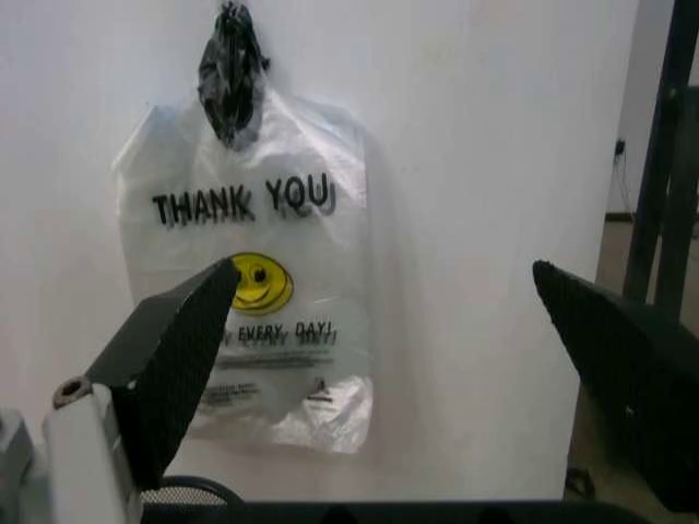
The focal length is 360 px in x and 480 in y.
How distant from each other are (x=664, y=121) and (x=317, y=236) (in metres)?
0.840

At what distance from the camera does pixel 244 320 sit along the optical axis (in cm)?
49.1

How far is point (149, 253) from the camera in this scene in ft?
1.598

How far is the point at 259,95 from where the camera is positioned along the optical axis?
17.43 inches

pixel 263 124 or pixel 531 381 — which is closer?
pixel 263 124

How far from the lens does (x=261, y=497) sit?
59.2 centimetres

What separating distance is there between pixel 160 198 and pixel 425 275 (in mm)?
376

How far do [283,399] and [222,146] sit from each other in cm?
26.9

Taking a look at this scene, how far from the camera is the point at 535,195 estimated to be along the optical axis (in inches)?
19.29

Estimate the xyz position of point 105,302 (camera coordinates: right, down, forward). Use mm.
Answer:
(-371, 44, 543)

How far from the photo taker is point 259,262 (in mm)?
478

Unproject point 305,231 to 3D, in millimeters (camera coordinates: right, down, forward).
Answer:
(-53, -32, 463)

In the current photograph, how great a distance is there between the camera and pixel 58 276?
1.764 feet

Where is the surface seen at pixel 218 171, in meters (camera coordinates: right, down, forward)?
(-0.166, -0.091, 0.465)

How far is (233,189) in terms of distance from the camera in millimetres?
465

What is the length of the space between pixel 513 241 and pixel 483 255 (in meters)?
0.045

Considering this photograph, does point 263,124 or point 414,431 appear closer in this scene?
point 263,124

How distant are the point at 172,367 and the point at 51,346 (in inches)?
25.64

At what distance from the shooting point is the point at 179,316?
86 mm

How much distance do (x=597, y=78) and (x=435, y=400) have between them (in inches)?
15.93

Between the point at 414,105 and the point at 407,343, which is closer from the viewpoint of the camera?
the point at 414,105
